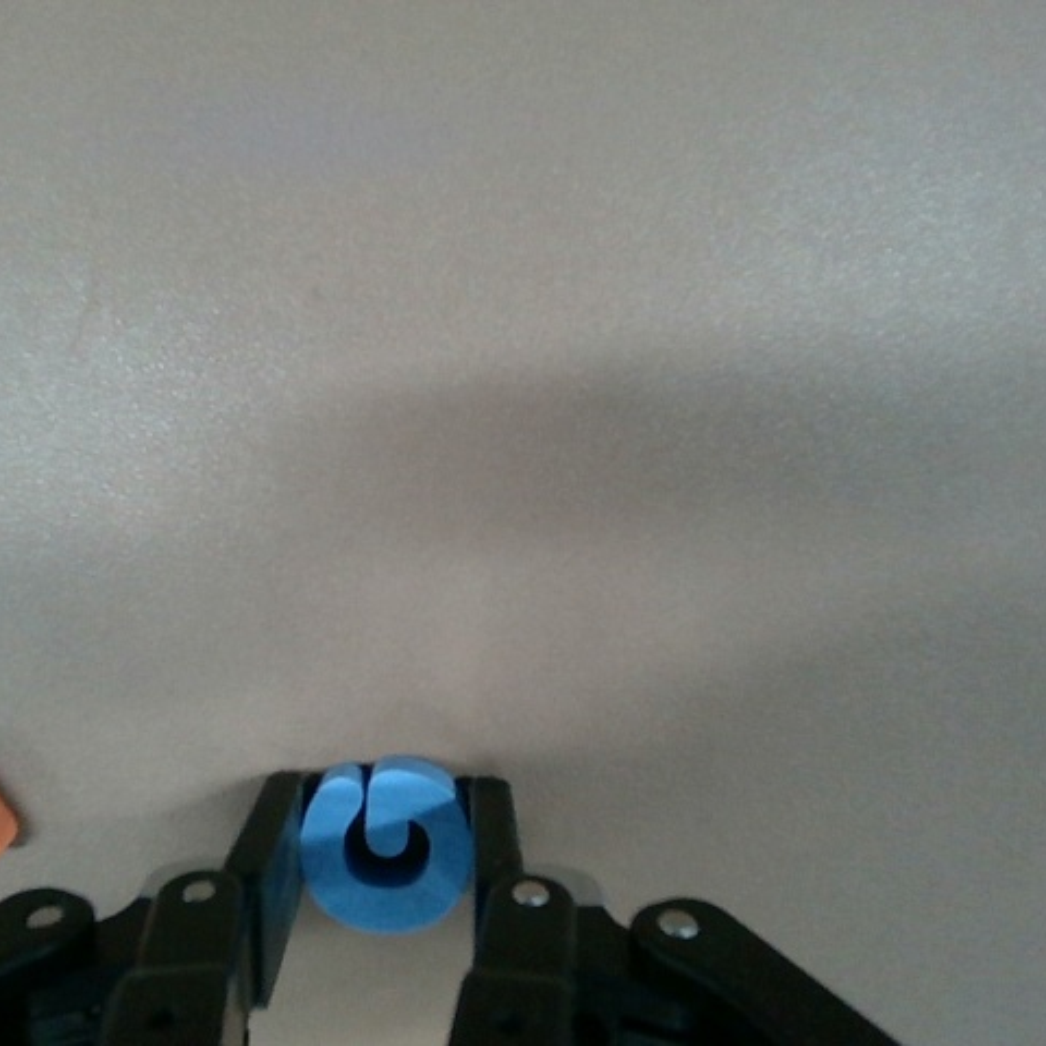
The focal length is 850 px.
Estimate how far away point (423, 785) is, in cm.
14.9
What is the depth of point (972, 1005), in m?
0.164
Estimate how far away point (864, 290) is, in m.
0.147
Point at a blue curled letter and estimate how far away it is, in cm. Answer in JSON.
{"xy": [391, 872], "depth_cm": 15.4}
